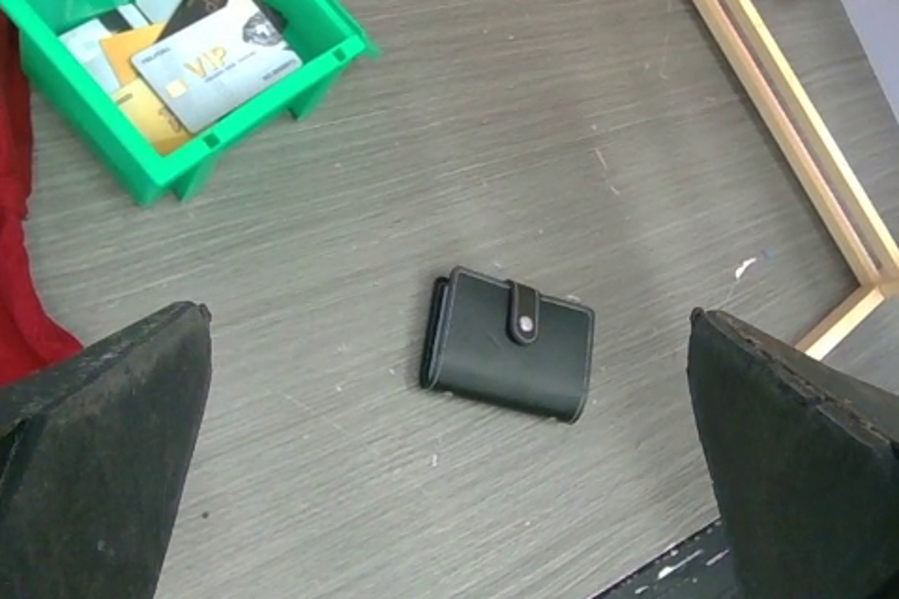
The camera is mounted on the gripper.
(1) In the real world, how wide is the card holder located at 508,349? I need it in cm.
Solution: 7.5 centimeters
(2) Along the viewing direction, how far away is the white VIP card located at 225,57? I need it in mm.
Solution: 466 millimeters
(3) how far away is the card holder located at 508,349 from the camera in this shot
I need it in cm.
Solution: 49.4 centimeters
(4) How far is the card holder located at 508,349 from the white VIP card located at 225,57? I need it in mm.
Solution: 240 millimeters
